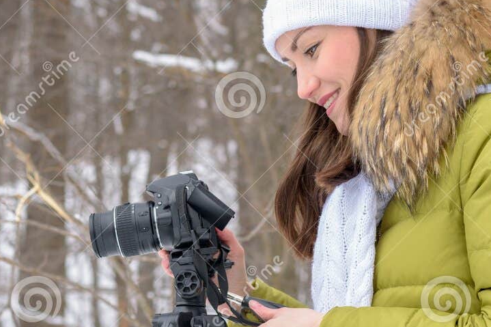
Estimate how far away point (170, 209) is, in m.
1.94
